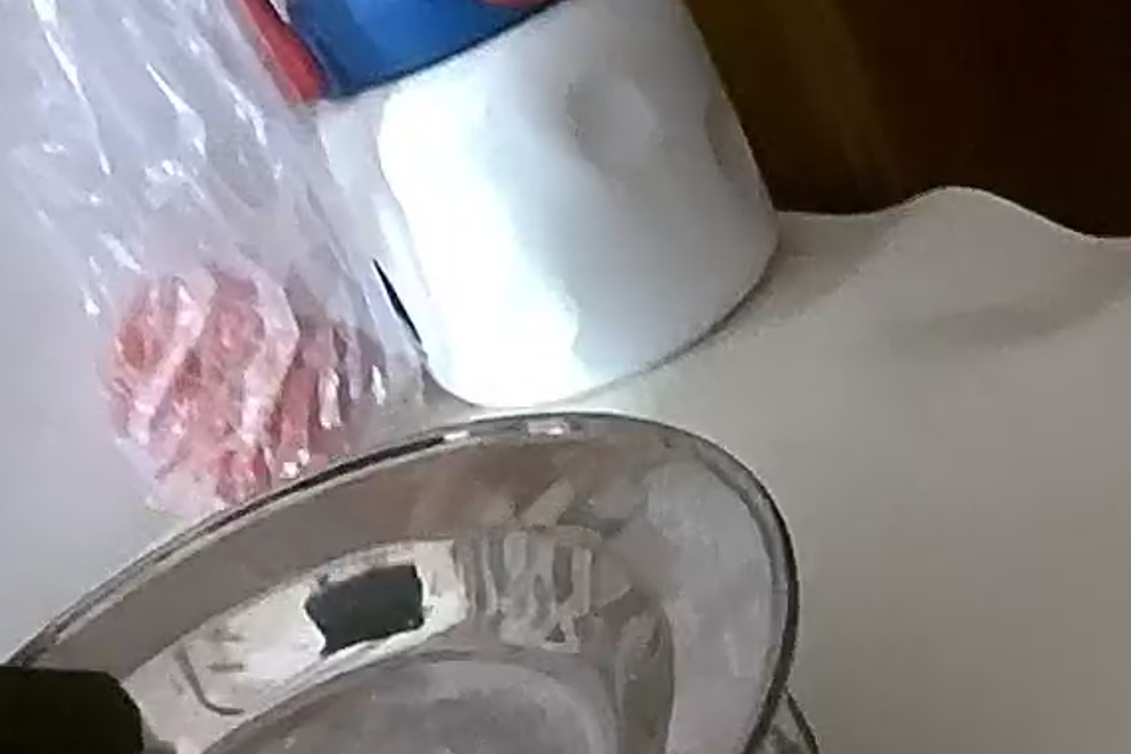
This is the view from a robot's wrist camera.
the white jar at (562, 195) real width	10.6 centimeters
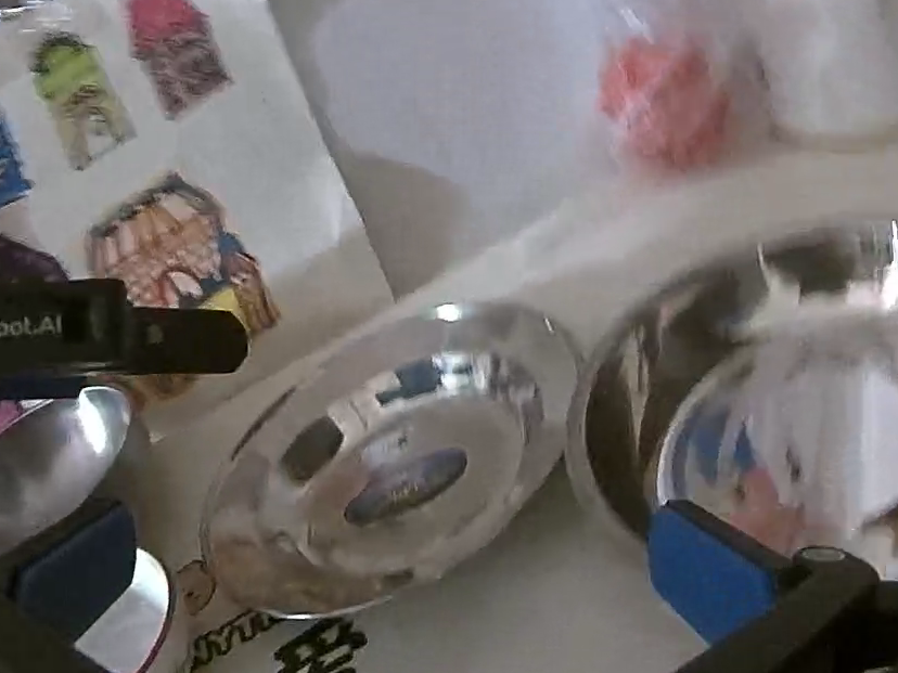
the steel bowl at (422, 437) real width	16.7 centimeters
